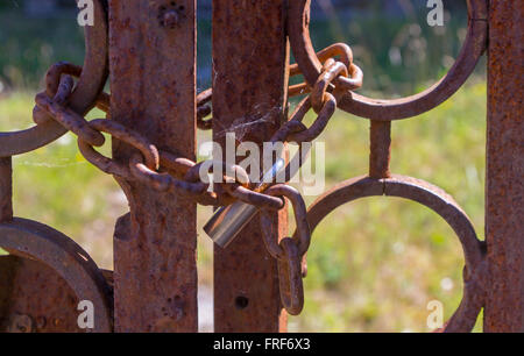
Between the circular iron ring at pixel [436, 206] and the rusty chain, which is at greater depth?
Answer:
The circular iron ring.
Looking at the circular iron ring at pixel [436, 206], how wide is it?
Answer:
0.171 m.
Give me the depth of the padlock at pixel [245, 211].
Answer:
1.087 m.
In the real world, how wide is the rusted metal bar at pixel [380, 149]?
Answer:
0.020 m.
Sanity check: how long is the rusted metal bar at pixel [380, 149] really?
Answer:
0.059 m.
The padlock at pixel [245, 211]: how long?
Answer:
0.127 m.
